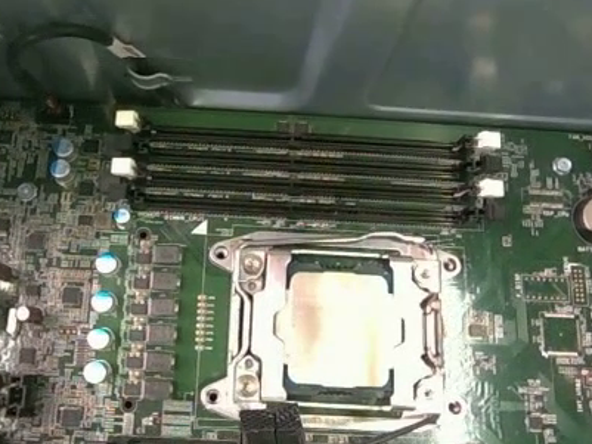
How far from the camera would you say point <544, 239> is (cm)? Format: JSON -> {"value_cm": 26}
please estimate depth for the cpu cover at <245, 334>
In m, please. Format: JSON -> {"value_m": 0.23}
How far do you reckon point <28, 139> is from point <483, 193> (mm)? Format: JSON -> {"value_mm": 188}
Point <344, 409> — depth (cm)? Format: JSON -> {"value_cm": 23}
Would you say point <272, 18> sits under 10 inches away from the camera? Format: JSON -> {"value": true}
